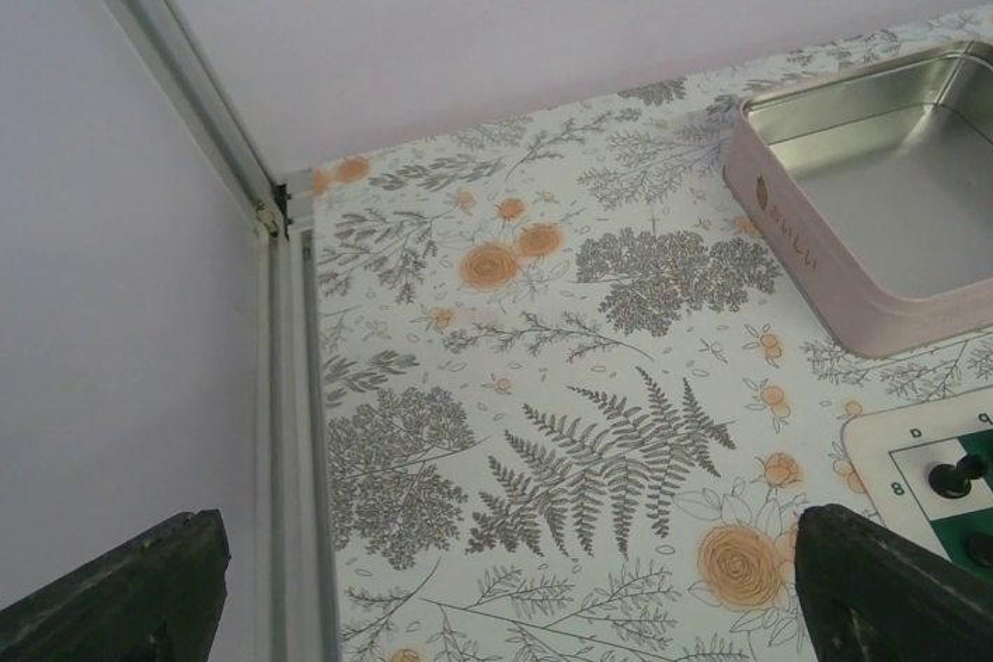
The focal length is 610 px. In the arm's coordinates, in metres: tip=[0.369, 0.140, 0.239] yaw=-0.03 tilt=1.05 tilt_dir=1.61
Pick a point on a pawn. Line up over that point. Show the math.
Pawn: at (950, 478)
Going straight down, the gripper lands: below the picture
Gap right in the picture ≈ 0.197 m
Gap up in the picture ≈ 0.083 m
Picture right, in the arm's axes = (cos(yaw), sin(yaw)) = (cos(-0.03), sin(-0.03)) = (1.000, -0.030)
Picture up, in the arm's axes = (-sin(yaw), cos(yaw)) = (0.030, 1.000)
Move = gap right × picture right + gap up × picture up = 0.197 × (1.000, -0.030) + 0.083 × (0.030, 1.000) = (0.199, 0.077) m
Goal = tip + move = (0.369, 0.140) + (0.199, 0.077) = (0.568, 0.217) m
Length of the move = √(0.199² + 0.077²) = 0.213 m
Already lined up (within 0.02 m)? 0.213 ≥ 0.02, so no
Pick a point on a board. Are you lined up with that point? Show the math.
Board: at (912, 438)
Going straight down, the gripper lands: below the picture
Gap right in the picture ≈ 0.192 m
Gap up in the picture ≈ 0.109 m
Picture right, in the arm's axes = (cos(yaw), sin(yaw)) = (cos(-0.03), sin(-0.03)) = (1.000, -0.030)
Picture up, in the arm's axes = (-sin(yaw), cos(yaw)) = (0.030, 1.000)
Move = gap right × picture right + gap up × picture up = 0.192 × (1.000, -0.030) + 0.109 × (0.030, 1.000) = (0.195, 0.103) m
Goal = tip + move = (0.369, 0.140) + (0.195, 0.103) = (0.564, 0.243) m
Length of the move = √(0.195² + 0.103²) = 0.221 m
Lined up (within 0.02 m)? 0.221 ≥ 0.02, so no
